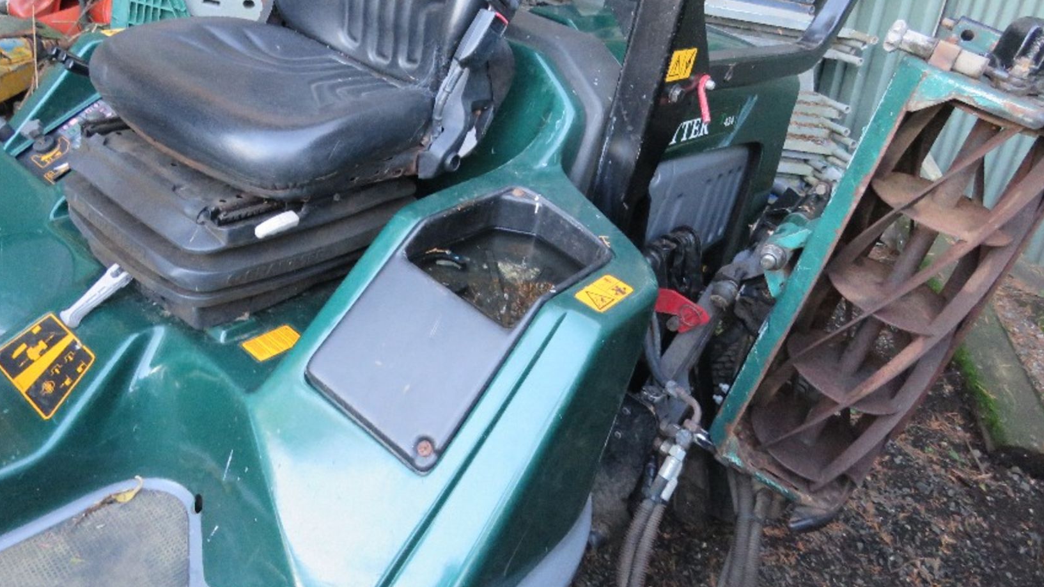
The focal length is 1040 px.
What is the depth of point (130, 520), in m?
1.35
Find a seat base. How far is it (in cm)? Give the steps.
Pixel: (212, 231)
Opposite edges: (70, 207), (360, 254)
Size in the image = √((360 - 70)² + (254 - 207)²) = 294 px
Physical size ≈ 40.1 cm
Distance = focal length · physical size / size in the image = 1040 · 40.1 / 294 = 141.9 cm
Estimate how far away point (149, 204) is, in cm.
139.9
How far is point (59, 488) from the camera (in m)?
1.39
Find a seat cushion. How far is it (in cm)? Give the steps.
Pixel: (260, 103)
Opposite edges: (91, 62), (420, 143)
Size in the image = √((420 - 91)² + (143 - 62)²) = 339 px
Physical size ≈ 46.0 cm
Distance = focal length · physical size / size in the image = 1040 · 46.0 / 339 = 141.1 cm
